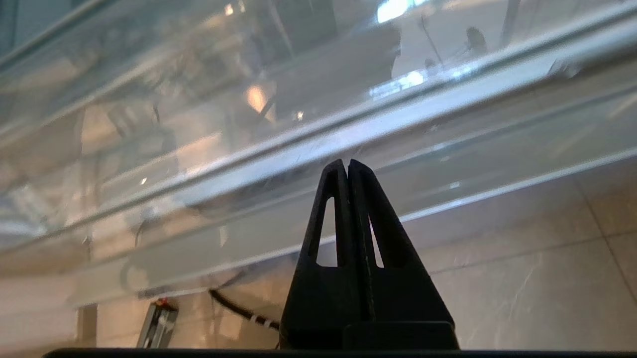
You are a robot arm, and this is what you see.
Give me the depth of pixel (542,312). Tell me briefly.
Around 73.1 cm.
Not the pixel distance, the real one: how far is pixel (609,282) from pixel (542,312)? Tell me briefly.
14.9 cm
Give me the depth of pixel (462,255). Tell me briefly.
81.3 cm from the camera.
